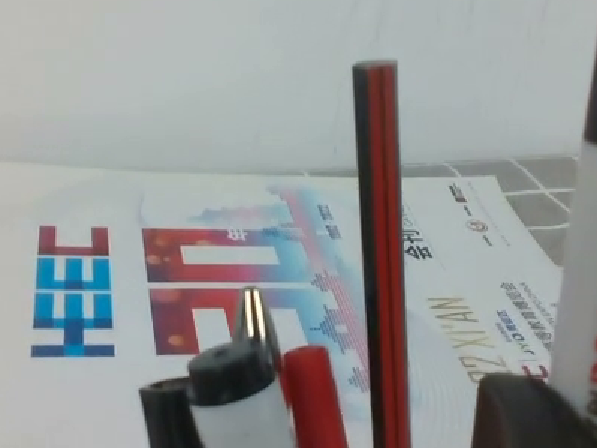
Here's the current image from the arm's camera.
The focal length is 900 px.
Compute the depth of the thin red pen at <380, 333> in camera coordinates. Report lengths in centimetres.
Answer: 16.2 centimetres
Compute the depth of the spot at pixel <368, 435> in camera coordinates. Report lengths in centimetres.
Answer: 34.8 centimetres
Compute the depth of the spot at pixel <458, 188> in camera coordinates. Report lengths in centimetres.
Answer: 55.4 centimetres
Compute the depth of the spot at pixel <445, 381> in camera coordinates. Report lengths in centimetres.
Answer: 38.4 centimetres
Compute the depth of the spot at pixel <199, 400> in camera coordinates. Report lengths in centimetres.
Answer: 15.1 centimetres
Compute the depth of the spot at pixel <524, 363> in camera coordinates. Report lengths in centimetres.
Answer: 40.3 centimetres
